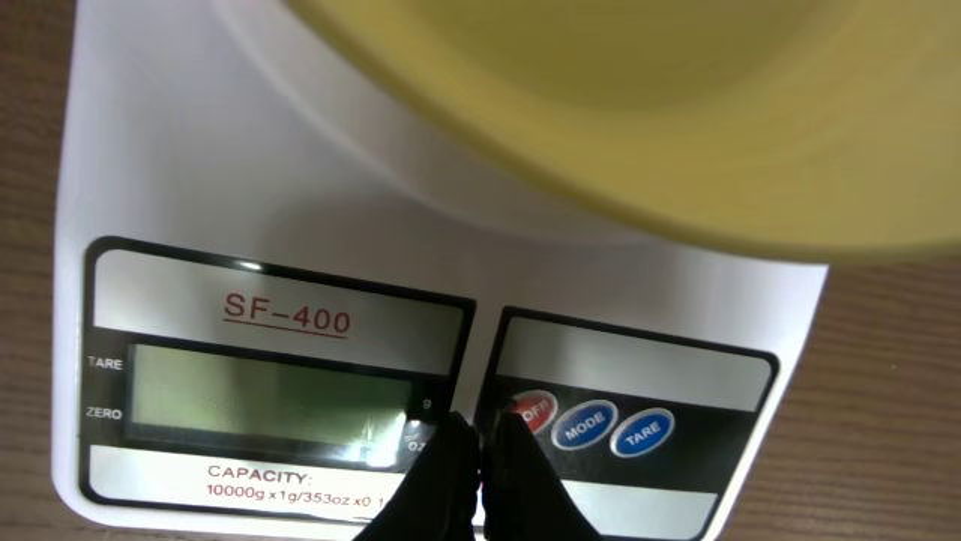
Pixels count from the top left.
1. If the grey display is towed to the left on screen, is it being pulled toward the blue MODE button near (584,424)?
no
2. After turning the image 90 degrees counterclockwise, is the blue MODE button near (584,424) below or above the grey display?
above
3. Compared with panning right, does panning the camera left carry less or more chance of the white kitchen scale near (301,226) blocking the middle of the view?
more
